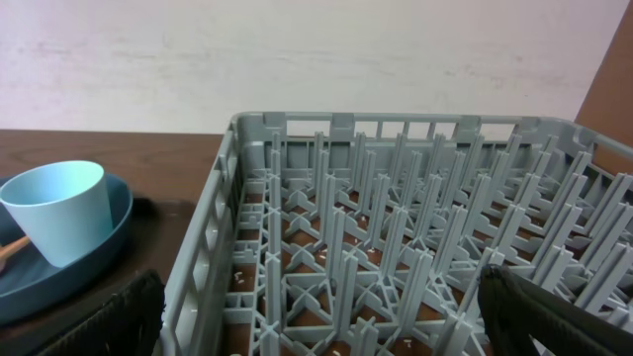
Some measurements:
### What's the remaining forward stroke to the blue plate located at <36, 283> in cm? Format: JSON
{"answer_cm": 10.7}

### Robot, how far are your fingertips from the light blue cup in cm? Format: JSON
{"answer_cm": 27.0}

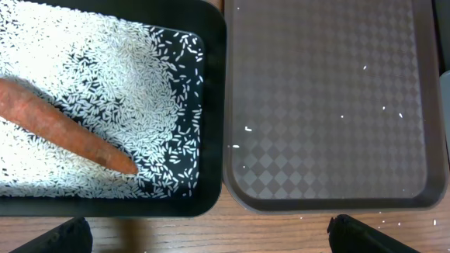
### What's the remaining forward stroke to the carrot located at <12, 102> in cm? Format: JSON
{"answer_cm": 10.4}

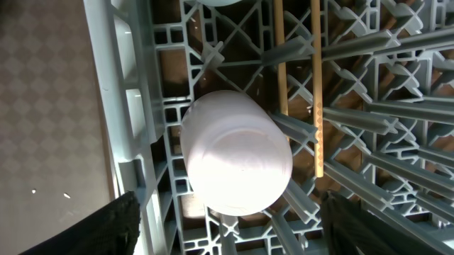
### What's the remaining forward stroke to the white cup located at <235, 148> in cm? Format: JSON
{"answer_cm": 3.0}

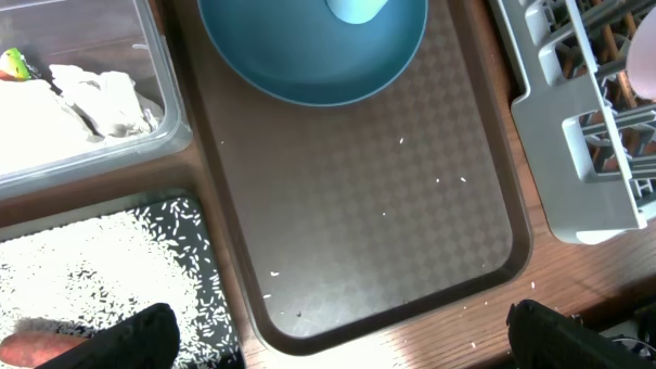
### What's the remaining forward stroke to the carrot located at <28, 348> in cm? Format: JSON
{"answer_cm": 12.5}

